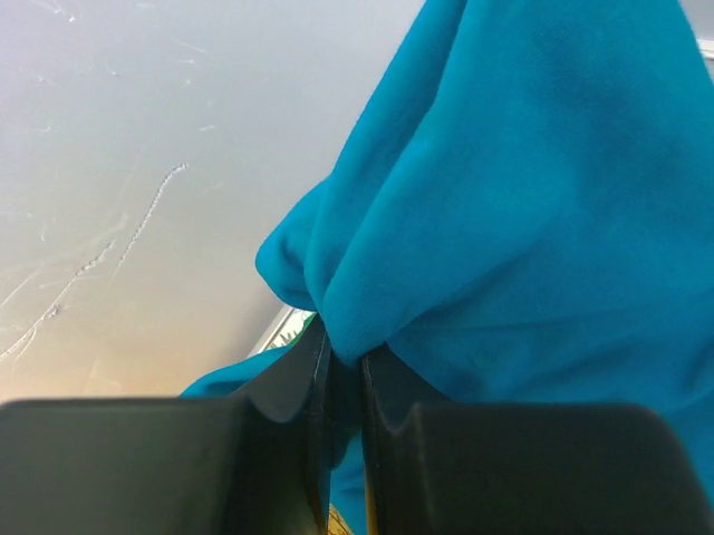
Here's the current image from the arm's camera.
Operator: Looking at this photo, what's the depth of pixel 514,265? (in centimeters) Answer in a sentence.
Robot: From the lens, pixel 514,265 is about 13.8 cm away.
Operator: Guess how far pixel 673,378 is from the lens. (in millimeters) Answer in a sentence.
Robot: Pixel 673,378 sits 155 mm from the camera.
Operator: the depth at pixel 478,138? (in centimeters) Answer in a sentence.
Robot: From where the picture was taken, pixel 478,138 is about 11.6 cm away.
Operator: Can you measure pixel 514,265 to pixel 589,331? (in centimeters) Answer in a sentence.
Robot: From pixel 514,265 to pixel 589,331 it is 3.6 cm.
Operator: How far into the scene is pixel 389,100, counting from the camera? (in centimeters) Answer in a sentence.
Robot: Measured from the camera, pixel 389,100 is 10.6 cm away.
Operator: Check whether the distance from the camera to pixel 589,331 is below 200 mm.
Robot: yes
